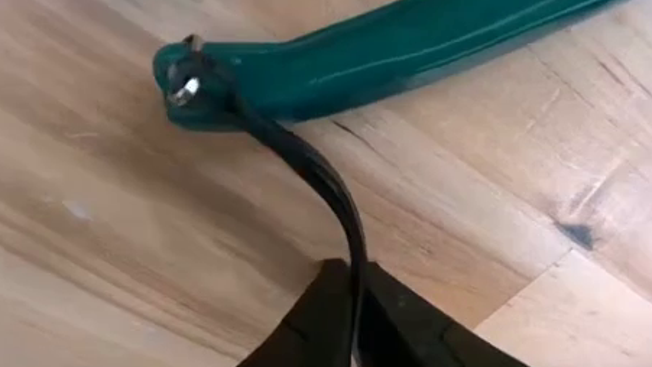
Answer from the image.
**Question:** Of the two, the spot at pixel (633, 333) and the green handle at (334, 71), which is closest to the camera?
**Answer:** green handle at (334, 71)

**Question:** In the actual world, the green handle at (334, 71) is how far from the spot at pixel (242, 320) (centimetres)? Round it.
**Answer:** 6

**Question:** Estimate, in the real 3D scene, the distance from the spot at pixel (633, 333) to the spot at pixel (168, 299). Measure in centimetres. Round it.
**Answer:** 11

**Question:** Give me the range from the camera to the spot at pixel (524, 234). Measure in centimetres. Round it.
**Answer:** 10

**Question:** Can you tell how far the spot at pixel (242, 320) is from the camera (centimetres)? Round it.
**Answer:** 11

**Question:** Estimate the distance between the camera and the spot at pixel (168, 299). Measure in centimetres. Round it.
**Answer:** 10

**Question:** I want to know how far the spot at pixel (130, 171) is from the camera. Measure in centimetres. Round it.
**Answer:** 9

